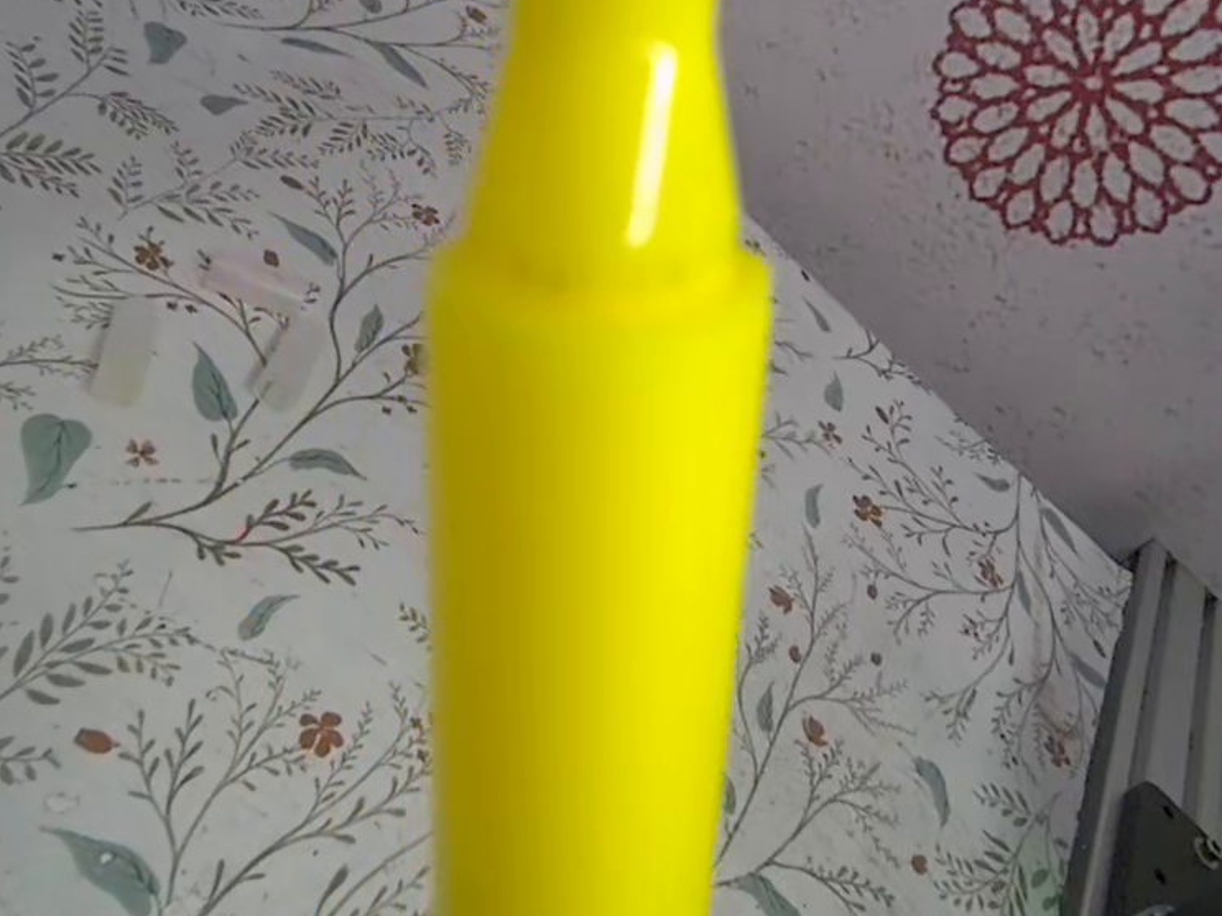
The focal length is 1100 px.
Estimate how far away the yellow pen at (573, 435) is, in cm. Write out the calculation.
Actual span ≈ 1.4 cm
Edge pixels: (431, 435), (757, 435)
Span in the image = 757 − 431 = 326 px
Distance from the camera = focal length × actual span ÷ span in the image = 1100 × 1.4 ÷ 326 = 4.7 cm
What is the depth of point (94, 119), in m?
0.437
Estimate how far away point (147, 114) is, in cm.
45.5
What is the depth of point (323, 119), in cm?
51.4
